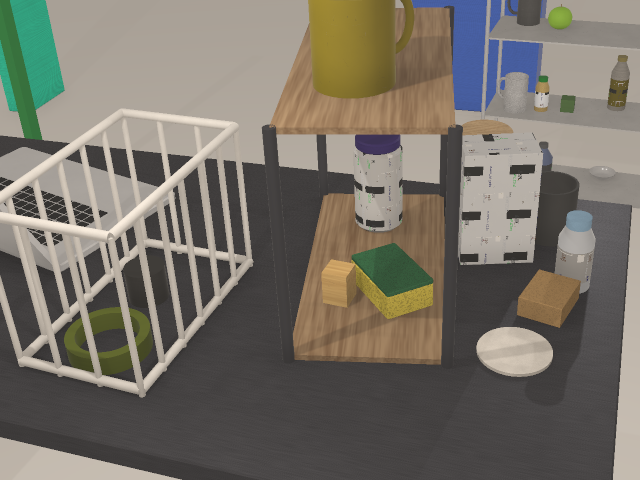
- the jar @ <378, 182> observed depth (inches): 46.0
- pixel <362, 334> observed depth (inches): 40.2
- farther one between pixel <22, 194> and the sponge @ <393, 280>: pixel <22, 194>
